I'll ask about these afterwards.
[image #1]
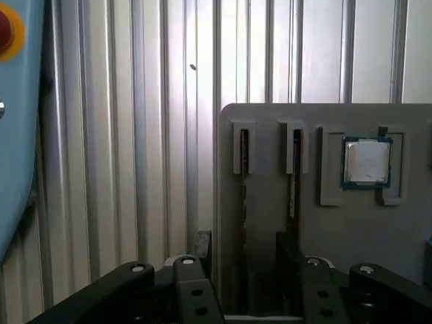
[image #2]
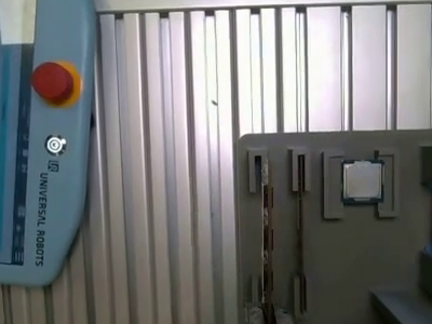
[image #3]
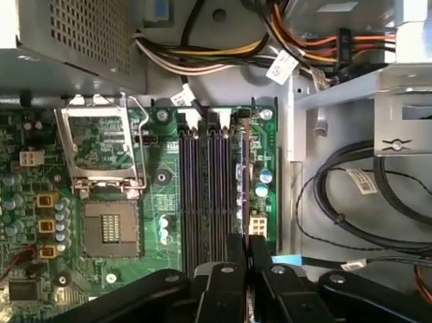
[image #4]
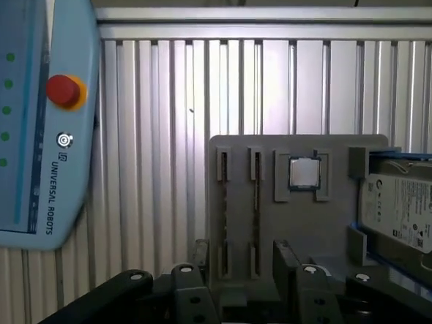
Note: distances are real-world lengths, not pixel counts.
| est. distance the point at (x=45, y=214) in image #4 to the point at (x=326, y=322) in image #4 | 12.4 inches |
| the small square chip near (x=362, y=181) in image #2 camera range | 14.2 inches |
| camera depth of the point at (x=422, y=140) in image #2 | 14.4 inches |
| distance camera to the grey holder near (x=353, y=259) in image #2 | 14.6 inches |
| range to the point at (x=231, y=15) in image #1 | 8.5 inches |
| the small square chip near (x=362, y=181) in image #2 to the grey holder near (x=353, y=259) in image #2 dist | 2.8 inches |
